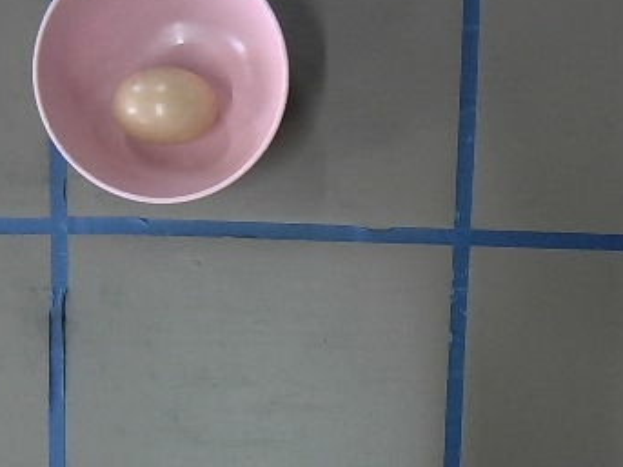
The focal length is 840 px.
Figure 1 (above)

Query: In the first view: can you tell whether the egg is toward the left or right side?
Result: left
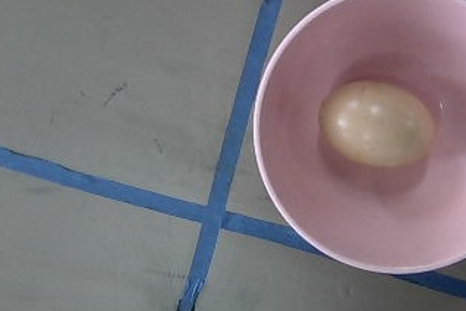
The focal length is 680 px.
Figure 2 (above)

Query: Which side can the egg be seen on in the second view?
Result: right
